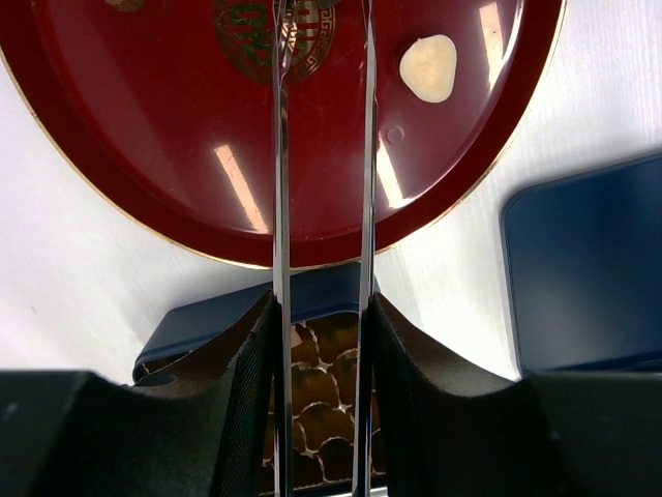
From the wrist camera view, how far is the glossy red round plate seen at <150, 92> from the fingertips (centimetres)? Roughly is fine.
19
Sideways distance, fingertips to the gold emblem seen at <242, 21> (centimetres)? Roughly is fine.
left: 5
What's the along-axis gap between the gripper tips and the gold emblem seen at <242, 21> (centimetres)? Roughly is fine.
17
